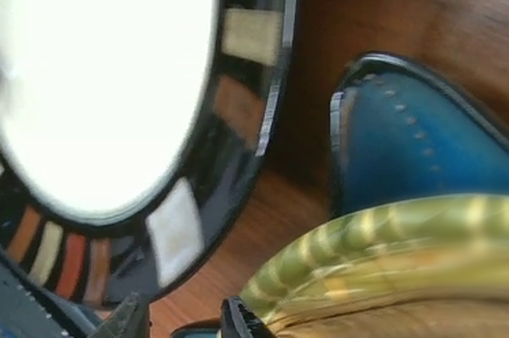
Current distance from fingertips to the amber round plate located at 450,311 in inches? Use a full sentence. Measured at the fingertips, my distance to the amber round plate located at 450,311 is 2.6 inches.
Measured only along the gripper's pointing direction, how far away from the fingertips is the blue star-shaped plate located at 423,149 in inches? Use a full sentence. The axial distance from the jaws to the blue star-shaped plate located at 423,149 is 0.4 inches.
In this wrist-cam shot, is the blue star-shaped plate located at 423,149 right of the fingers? Yes
